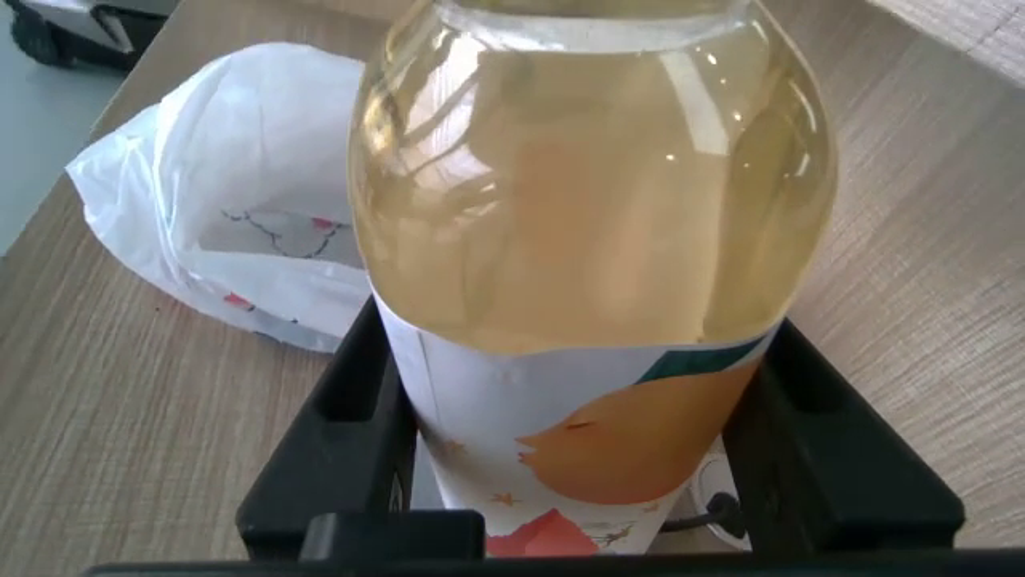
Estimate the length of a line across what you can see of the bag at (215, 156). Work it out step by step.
Actual size ≈ 13.0 cm
Opposite edges: (212, 63), (221, 320)
Apparent size = √((221 − 212)² + (320 − 63)²) = 257 px
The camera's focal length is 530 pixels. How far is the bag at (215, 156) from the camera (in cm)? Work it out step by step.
Depth = focal length × actual size / apparent size = 530 × 13.0 / 257 = 26.8 cm
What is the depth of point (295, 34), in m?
0.53
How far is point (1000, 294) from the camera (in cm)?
25.4
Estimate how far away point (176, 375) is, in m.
0.25
